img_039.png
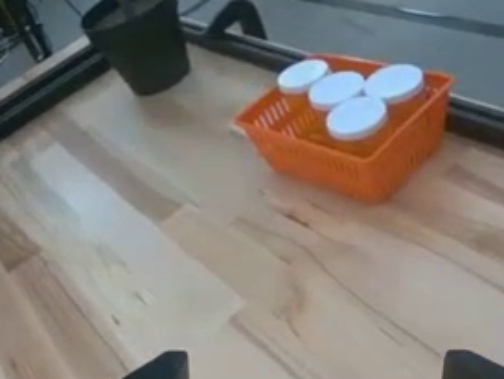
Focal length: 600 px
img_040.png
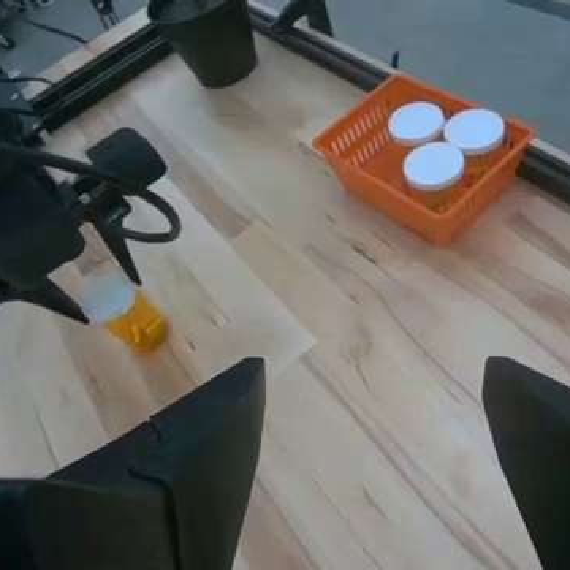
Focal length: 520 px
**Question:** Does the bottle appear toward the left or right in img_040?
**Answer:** right

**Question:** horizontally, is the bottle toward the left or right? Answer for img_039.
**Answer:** right

